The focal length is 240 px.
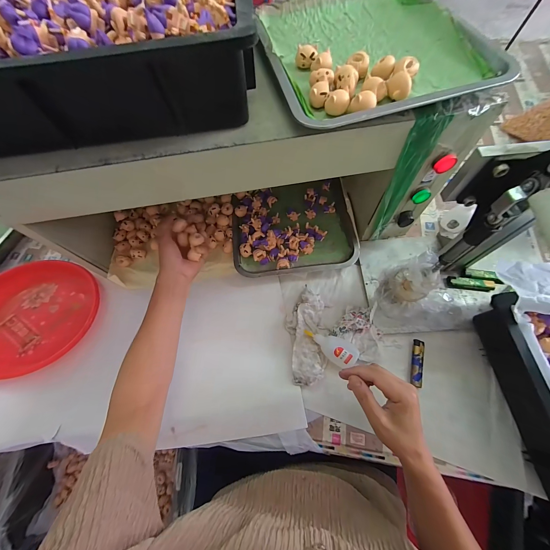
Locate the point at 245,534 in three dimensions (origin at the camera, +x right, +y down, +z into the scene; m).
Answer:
(-0.029, 0.260, 0.238)

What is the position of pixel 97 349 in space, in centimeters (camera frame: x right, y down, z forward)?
(-35.5, 14.8, 47.3)

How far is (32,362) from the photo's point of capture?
1.454 feet

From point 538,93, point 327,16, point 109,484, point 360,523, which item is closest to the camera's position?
point 109,484

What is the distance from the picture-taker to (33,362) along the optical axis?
44.3 centimetres

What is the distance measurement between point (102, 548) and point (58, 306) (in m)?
0.45

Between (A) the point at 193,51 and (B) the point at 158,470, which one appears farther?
(B) the point at 158,470

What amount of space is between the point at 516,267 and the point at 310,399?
14.78 inches

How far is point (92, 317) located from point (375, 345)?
548 millimetres

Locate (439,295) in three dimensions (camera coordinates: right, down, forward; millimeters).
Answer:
(301, 38, 435)

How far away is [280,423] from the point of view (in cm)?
40.6

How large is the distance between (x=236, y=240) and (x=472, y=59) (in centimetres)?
44.3

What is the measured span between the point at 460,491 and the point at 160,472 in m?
0.85

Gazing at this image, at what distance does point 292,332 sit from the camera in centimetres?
46.1

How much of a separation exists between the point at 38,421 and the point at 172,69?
58.3 centimetres

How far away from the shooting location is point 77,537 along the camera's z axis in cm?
19.2

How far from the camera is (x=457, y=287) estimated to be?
46.2cm

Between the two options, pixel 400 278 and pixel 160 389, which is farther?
pixel 400 278

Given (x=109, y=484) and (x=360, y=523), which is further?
(x=360, y=523)

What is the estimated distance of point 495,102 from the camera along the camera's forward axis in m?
0.28

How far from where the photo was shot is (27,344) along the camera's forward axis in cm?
45.5

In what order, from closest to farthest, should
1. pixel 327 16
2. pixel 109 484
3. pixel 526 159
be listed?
1. pixel 526 159
2. pixel 109 484
3. pixel 327 16

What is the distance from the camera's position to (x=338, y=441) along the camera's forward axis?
39.2 cm
